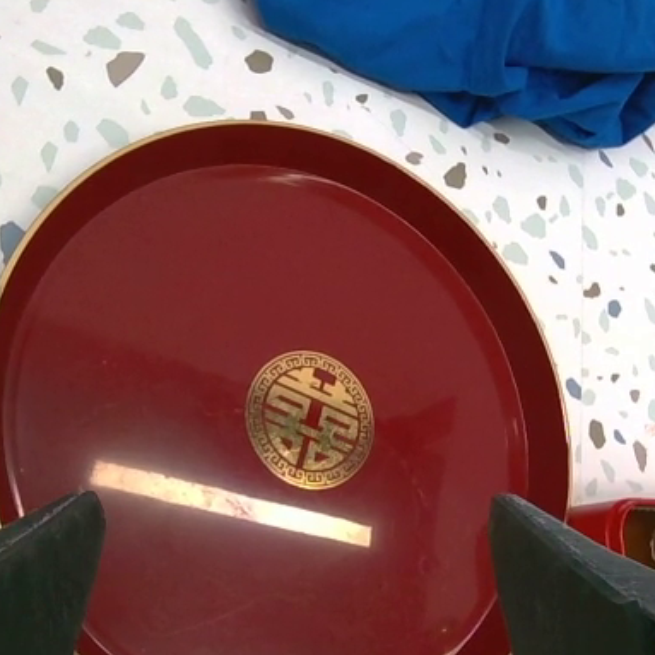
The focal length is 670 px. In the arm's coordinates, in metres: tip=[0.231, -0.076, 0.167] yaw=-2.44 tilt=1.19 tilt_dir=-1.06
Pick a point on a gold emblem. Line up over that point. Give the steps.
Gold emblem: at (310, 413)
Going straight down, the gripper lands at: (149, 556)
Offset right in the picture: about 0.074 m
Offset up in the picture: about 0.072 m
Picture right, in the arm's axes = (cos(yaw), sin(yaw)) = (cos(-2.44), sin(-2.44)) = (-0.764, -0.645)
Picture up, in the arm's axes = (-sin(yaw), cos(yaw)) = (0.645, -0.764)
Move = offset right * picture right + offset up * picture up = 0.074 * (-0.764, -0.645) + 0.072 * (0.645, -0.764) = (-0.010, -0.103) m
Target = tip + move = (0.231, -0.076) + (-0.010, -0.103) = (0.221, -0.179) m
Length of the move = sqrt((-0.010)^2 + (-0.103)^2) = 0.103 m
Already lined up (within 0.02 m)? 0.103 >= 0.02, so no
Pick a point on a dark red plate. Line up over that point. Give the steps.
Dark red plate: at (253, 339)
Going straight down, the gripper lands at: (149, 556)
Offset right in the picture: about 0.043 m
Offset up in the picture: about 0.106 m
Picture right, in the arm's axes = (cos(yaw), sin(yaw)) = (cos(-2.44), sin(-2.44)) = (-0.764, -0.645)
Picture up, in the arm's axes = (-sin(yaw), cos(yaw)) = (0.645, -0.764)
Move = offset right * picture right + offset up * picture up = 0.043 * (-0.764, -0.645) + 0.106 * (0.645, -0.764) = (0.036, -0.109) m
Target = tip + move = (0.231, -0.076) + (0.036, -0.109) = (0.267, -0.185) m
Length of the move = sqrt(0.036^2 + (-0.109)^2) = 0.115 m
Already lined up (within 0.02 m)? 0.115 >= 0.02, so no
